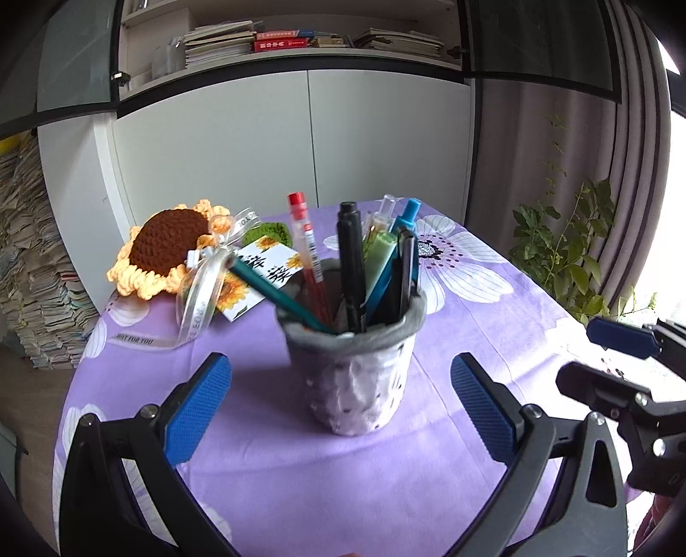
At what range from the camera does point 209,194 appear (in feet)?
1.90

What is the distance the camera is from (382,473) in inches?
5.14

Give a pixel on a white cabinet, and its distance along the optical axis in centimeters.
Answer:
[300,141], 58.2 centimeters

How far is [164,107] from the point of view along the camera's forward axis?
41.0cm

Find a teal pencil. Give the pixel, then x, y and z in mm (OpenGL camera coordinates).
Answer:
(275,293), at (-30, -6, -109)

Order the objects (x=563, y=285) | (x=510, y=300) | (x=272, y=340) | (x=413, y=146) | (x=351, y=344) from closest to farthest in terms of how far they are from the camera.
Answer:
(x=351, y=344) < (x=272, y=340) < (x=510, y=300) < (x=563, y=285) < (x=413, y=146)

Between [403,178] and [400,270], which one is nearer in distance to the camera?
[400,270]

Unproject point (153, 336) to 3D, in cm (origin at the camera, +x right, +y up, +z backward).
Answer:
(-20.9, -6.1, -22.8)

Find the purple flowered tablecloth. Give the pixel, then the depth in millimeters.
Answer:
(300, 471), 133 millimeters

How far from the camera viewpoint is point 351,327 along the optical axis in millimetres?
118

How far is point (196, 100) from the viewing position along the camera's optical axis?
432 mm

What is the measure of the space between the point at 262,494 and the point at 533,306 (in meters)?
0.31

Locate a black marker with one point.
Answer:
(352, 261)

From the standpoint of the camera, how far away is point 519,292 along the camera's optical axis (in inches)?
10.39

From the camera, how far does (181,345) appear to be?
0.22 metres

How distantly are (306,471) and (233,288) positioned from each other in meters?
0.18

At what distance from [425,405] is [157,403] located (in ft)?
0.71

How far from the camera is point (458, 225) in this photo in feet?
1.33

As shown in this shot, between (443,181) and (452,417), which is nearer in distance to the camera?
(452,417)

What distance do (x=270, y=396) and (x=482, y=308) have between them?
0.22 meters

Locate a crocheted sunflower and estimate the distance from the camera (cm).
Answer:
(165, 250), 26.7 cm

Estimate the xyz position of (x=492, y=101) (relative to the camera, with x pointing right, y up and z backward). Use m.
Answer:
(0.488, 0.590, -0.614)
